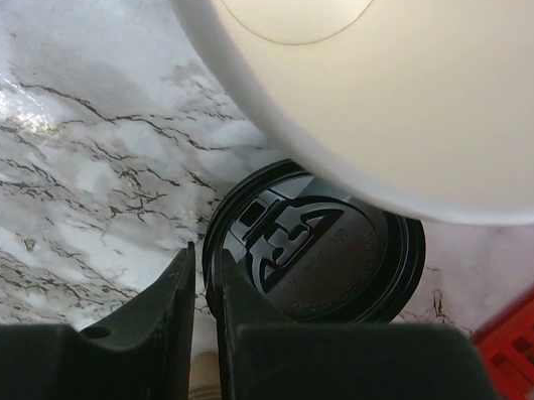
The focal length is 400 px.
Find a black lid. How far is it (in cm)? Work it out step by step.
Location: (324, 255)
Edge pixels: (208, 231), (423, 254)
Apparent size = √((423 - 208)² + (254 - 231)²) = 216 px
Physical size ≈ 9.3 cm
Distance = focal length × physical size / apparent size = 400 × 9.3 / 216 = 17.2 cm
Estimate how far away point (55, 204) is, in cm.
17.4
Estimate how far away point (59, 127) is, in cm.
16.0
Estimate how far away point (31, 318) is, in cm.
19.9
